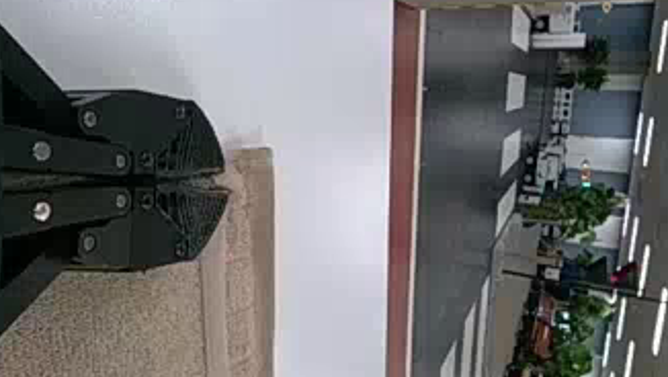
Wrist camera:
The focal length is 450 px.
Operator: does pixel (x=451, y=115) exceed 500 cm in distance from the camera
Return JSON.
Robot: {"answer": false}
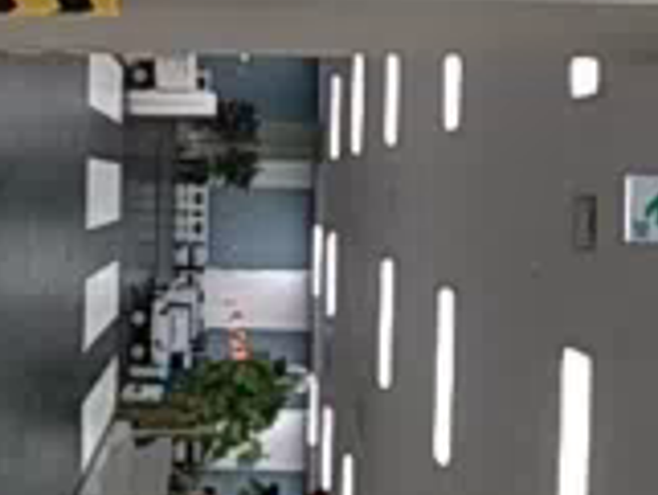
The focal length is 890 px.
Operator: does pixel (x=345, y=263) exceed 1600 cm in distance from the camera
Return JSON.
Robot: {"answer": false}
